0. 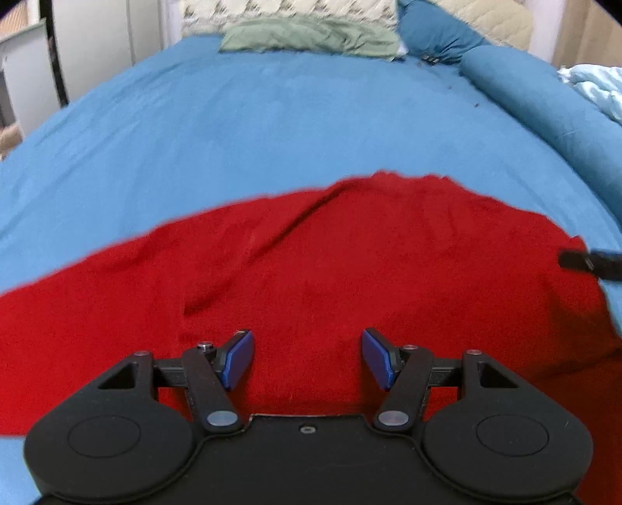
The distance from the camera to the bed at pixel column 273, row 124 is 35.1 centimeters.
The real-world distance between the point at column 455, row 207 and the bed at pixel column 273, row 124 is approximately 25.2 centimeters.
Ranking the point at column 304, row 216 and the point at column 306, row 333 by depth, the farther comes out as the point at column 304, row 216.
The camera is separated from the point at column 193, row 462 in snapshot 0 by 4.6 centimeters.
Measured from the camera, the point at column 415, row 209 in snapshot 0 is 25.0 centimeters away.
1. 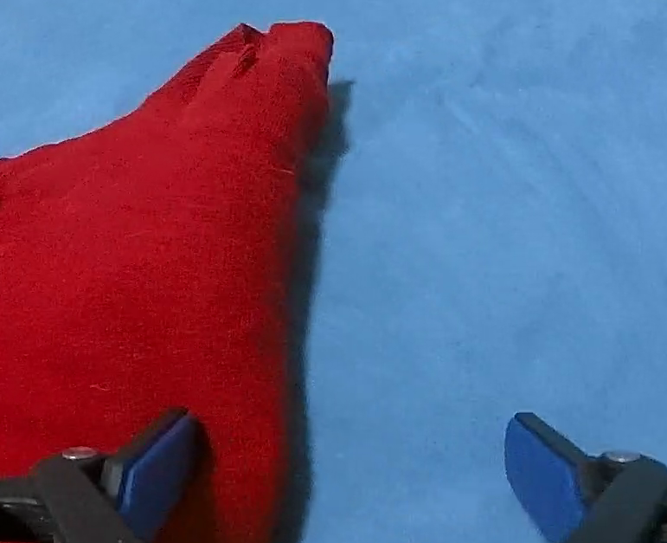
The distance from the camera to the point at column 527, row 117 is 24.1 centimeters.
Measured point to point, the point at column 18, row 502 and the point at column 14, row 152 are 31.0 centimeters apart.
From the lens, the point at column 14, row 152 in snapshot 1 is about 33.8 centimeters away.
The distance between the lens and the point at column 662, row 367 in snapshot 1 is 15.3 centimeters.
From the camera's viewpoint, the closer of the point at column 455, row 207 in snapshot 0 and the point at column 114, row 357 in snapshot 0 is the point at column 114, row 357 in snapshot 0.
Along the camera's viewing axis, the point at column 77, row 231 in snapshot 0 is 21.2 centimeters out.
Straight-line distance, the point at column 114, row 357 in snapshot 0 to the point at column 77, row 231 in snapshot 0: 15.0 centimeters.
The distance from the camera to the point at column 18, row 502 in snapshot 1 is 8.2 centimeters.
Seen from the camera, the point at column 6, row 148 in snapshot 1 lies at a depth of 34.6 centimeters.
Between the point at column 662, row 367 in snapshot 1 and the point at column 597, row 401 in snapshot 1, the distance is 2.1 centimeters.
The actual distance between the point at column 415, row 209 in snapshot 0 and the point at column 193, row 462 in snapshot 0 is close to 25.7 centimeters.
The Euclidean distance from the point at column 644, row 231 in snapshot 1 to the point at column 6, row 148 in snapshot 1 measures 33.9 centimeters.
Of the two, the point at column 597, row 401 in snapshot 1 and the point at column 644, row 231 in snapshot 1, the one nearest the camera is the point at column 597, row 401 in snapshot 1.
